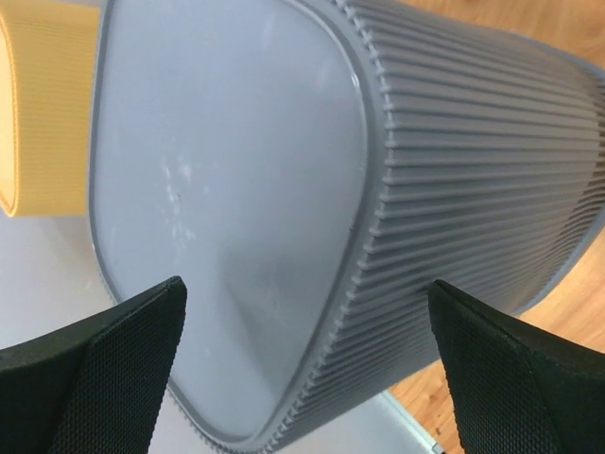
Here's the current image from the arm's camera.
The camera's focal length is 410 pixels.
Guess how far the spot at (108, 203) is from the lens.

Close to 22.8 centimetres.

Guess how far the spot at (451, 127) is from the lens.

Close to 11.1 centimetres.

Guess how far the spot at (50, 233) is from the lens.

Close to 59.0 centimetres.

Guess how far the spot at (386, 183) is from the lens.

Close to 10.0 centimetres.

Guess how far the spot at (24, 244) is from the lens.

Close to 55.6 centimetres.

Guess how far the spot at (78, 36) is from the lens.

Close to 38.9 centimetres.

